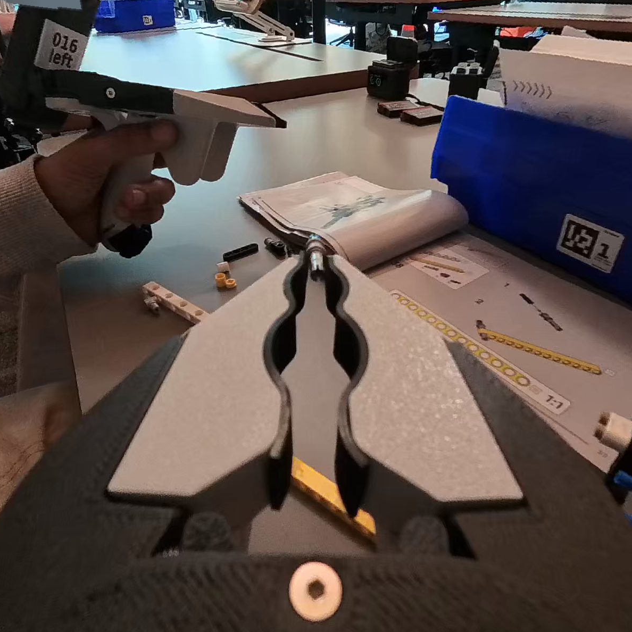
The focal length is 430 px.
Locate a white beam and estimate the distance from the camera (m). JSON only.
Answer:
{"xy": [172, 301], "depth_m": 0.290}

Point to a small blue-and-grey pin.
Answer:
(314, 253)

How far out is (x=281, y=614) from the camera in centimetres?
5.0

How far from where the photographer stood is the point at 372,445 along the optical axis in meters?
0.07

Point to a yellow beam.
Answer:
[332, 497]

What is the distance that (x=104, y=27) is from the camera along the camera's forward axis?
164.1 cm

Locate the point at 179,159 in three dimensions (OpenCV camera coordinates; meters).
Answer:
(-0.091, -0.107, 0.283)

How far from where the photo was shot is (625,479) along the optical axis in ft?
0.50

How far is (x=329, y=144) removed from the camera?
562 millimetres

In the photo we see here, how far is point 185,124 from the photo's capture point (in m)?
0.27

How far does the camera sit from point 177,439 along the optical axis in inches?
2.91

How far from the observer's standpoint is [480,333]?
0.859ft

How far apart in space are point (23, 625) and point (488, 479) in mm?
64

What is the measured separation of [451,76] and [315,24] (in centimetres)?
113.4

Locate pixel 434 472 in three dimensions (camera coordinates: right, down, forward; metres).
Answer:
(0.019, 0.024, 0.069)

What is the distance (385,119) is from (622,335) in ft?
1.68
